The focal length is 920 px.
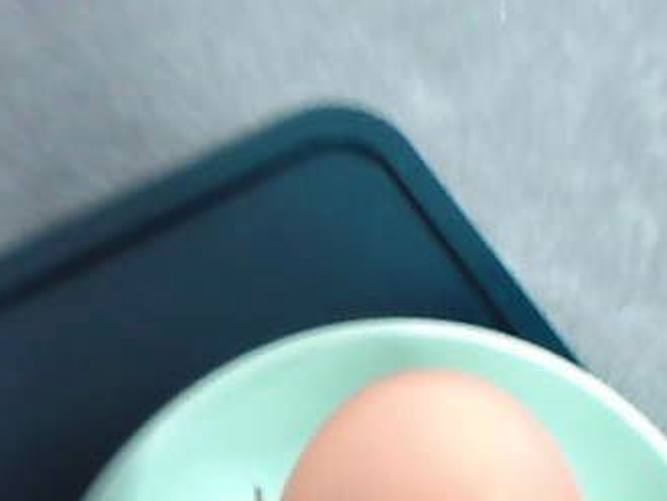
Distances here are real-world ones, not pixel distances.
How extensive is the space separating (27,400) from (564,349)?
0.143 meters

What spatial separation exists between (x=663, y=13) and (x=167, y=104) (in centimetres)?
17.3

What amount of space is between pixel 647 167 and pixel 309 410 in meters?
0.152

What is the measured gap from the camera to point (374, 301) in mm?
262

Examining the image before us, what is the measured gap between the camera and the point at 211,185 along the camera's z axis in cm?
27.4

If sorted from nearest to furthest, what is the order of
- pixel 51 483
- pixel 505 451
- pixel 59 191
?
pixel 505 451 → pixel 51 483 → pixel 59 191

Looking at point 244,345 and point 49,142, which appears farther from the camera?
point 49,142

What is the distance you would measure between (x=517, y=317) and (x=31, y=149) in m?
0.149

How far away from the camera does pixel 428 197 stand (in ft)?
0.901

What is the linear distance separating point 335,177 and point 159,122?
0.056 m

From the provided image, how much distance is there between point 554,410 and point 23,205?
6.38 inches

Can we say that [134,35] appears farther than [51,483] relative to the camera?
Yes

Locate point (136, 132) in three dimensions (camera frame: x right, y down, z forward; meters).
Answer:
(-0.058, -0.035, 0.288)

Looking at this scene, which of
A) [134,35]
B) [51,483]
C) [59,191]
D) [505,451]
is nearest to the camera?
[505,451]

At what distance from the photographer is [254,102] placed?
0.295m

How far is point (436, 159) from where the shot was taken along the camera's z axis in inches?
11.33

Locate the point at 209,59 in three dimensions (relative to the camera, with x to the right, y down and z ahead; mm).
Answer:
(-38, -59, 301)

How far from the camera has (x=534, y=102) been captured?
301mm

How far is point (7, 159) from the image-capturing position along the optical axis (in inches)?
11.07

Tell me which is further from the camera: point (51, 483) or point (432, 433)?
point (51, 483)

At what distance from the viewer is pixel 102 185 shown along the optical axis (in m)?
0.278

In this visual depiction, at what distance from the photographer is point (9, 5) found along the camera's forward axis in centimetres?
30.6

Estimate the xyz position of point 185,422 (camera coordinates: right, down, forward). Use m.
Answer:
(-0.029, 0.034, 0.186)
